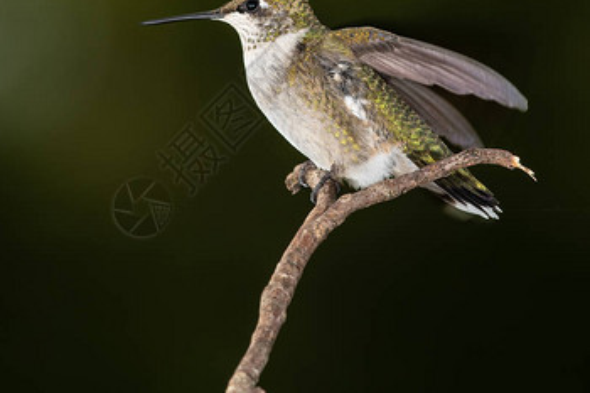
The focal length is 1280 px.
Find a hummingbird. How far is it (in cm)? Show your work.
Pixel: (359, 93)
Endpoints: (144, 22), (498, 204)
Size in the image = √((498 − 144)² + (204 − 22)²) = 398 px
Real size ≈ 8.4 cm
Distance = focal length × real size ÷ size in the image = 1280 × 8.4 ÷ 398 = 27.0 cm
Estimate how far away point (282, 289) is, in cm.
21.2
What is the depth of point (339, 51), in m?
0.27
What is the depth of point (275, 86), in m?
0.27
